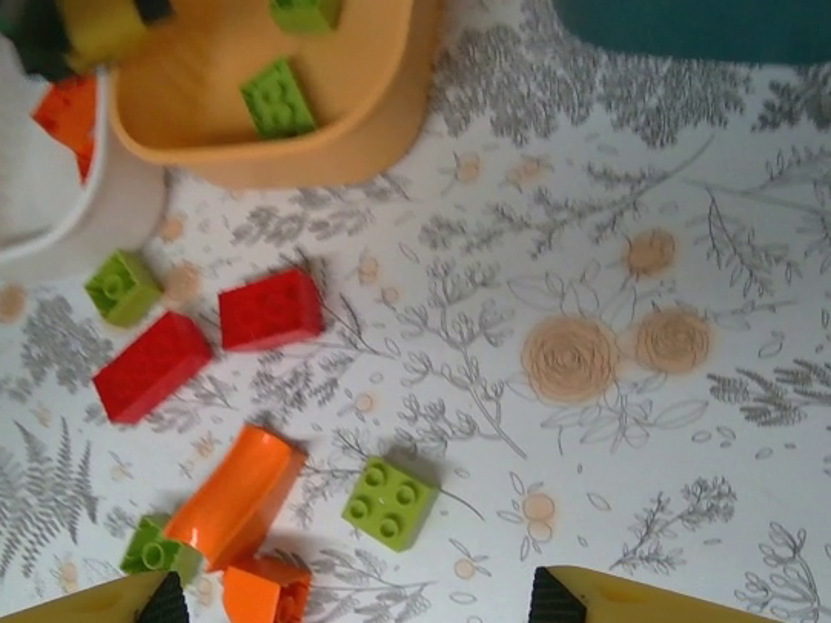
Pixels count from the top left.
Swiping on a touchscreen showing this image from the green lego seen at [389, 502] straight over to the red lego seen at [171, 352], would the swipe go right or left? Left.
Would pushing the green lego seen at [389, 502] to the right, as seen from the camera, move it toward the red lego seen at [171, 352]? No.
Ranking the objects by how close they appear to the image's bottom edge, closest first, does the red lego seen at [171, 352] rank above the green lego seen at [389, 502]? No.
